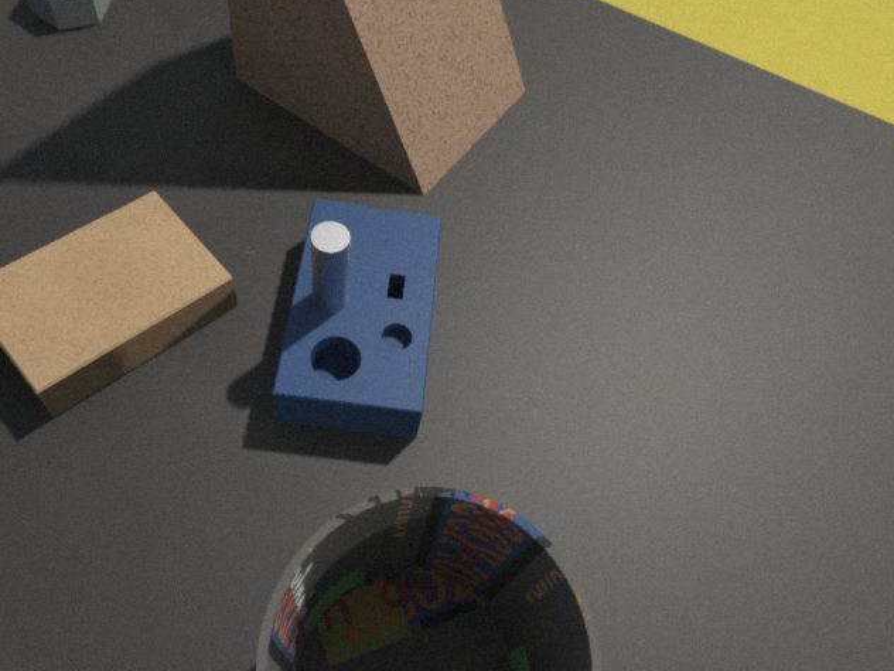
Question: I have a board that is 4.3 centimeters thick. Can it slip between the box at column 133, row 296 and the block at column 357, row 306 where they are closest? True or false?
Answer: false

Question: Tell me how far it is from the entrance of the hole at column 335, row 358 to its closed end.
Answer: 1.4 centimeters

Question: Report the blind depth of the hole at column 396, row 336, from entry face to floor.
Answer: 0.6 centimeters

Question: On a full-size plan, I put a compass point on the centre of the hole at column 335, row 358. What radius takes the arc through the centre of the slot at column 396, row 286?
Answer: 3.8 centimeters

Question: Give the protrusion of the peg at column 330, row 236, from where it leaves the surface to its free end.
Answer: 3.8 centimeters

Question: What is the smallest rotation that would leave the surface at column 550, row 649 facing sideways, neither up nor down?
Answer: 3°

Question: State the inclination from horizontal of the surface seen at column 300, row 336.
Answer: 0°

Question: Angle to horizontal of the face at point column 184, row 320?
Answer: 90°

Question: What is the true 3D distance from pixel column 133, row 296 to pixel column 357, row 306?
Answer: 8.0 centimeters

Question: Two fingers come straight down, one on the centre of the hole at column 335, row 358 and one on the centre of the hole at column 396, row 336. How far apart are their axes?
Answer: 2.4 centimeters

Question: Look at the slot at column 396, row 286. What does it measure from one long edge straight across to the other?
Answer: 0.6 centimeters

